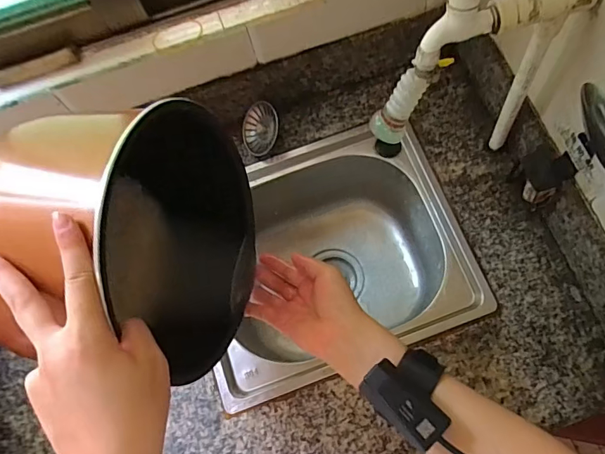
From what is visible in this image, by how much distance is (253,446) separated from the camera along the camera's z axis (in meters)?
0.537

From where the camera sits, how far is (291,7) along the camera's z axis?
0.587m

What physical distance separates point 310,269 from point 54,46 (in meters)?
0.424

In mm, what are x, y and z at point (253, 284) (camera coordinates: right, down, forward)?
(-51, 64, 488)

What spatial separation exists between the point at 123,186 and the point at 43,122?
0.087 meters

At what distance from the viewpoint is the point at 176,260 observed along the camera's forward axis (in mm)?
506

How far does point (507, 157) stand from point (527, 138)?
6.4 centimetres

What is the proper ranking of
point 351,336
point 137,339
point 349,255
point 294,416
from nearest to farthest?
1. point 137,339
2. point 351,336
3. point 294,416
4. point 349,255

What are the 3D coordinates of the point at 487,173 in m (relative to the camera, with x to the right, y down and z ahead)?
(0.269, -0.077, 0.623)

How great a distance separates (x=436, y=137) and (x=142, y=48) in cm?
40.9

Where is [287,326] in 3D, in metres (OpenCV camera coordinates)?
(-0.014, 0.100, 0.436)

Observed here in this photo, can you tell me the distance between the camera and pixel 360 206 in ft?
2.640

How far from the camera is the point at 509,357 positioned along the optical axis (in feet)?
1.734

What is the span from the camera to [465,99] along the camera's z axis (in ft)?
2.195

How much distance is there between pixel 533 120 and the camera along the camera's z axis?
550 mm

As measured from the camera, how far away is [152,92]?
618 mm

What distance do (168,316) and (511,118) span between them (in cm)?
48.5

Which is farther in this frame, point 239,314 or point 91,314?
point 239,314

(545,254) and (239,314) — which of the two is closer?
(239,314)

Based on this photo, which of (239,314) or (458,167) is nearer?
(239,314)

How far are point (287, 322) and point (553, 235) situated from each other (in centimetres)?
39.0

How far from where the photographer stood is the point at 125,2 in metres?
0.572

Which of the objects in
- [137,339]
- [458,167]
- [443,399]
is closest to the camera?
[137,339]
